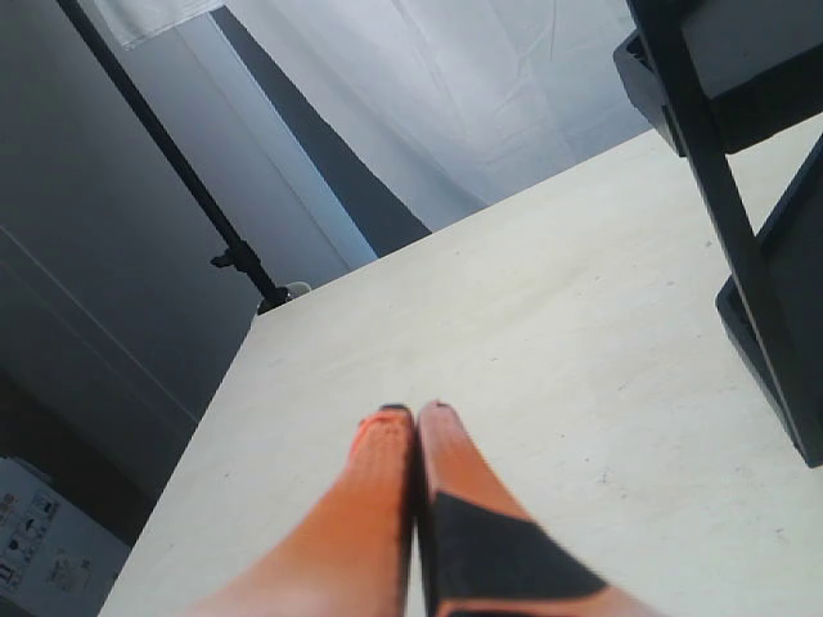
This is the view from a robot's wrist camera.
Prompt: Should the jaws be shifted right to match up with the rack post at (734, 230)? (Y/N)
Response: Y.

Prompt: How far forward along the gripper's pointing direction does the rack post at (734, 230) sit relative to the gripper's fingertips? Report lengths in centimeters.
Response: Approximately 13.6 cm.

